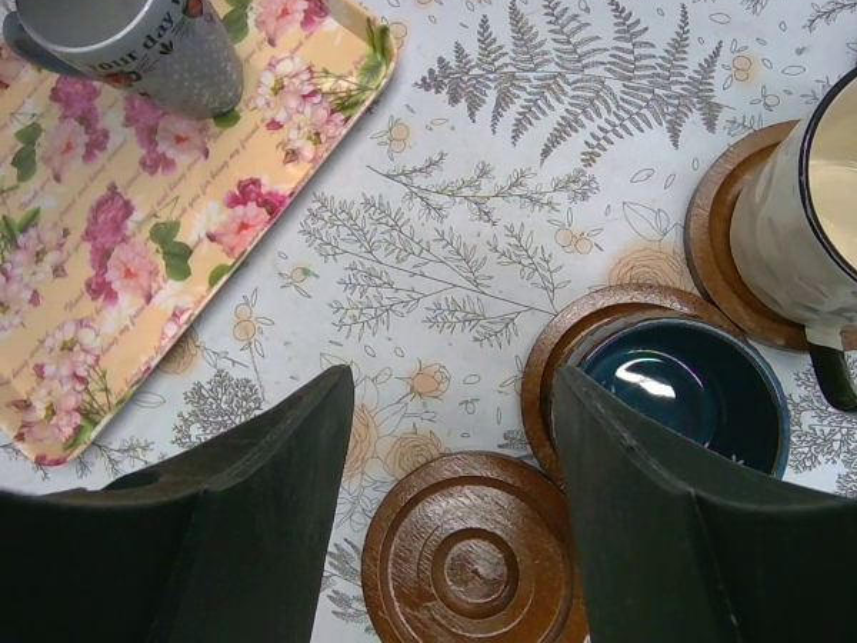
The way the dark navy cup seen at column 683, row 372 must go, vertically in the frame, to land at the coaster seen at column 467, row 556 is down.
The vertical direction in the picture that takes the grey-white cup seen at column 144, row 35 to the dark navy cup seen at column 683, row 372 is down.
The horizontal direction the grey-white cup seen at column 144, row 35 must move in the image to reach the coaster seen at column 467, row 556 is right.
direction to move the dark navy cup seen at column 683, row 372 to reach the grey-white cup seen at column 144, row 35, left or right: left
